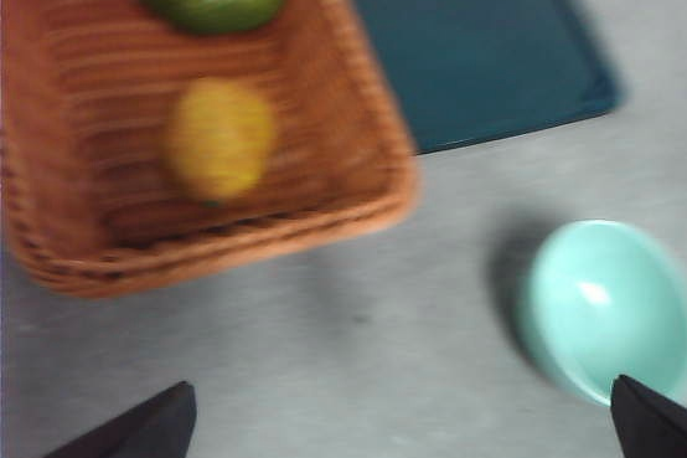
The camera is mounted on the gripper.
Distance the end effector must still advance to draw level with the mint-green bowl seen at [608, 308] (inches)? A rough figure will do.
In the pointing direction, the distance still to close between the jaws and the mint-green bowl seen at [608, 308] is 10 inches.
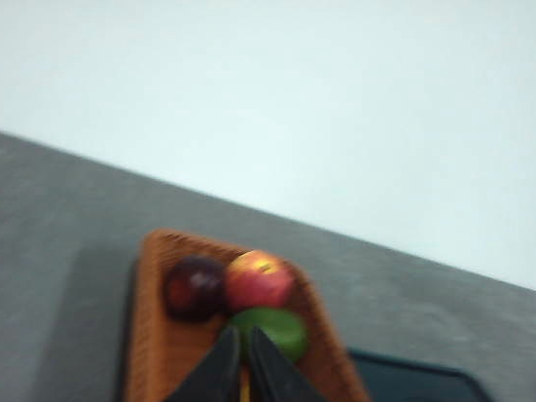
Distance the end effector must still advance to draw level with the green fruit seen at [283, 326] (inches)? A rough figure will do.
In the pointing direction, the distance still to close between the jaws and the green fruit seen at [283, 326] is 10 inches.
